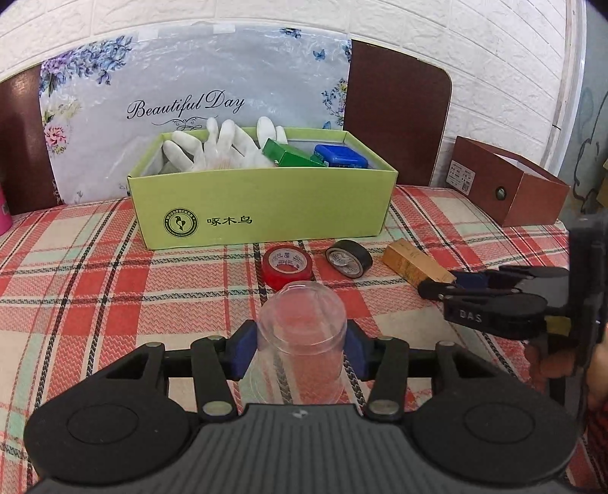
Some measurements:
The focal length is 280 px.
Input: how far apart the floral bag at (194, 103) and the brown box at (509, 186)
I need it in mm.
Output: About 514 mm.
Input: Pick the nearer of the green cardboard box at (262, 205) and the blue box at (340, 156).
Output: The green cardboard box.
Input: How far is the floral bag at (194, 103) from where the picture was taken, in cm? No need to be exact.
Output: About 33 cm.
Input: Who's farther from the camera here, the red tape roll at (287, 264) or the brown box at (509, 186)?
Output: The brown box.
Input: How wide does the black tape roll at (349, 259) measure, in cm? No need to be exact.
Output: About 4 cm.
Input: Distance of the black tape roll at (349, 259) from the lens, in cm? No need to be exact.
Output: About 27 cm.
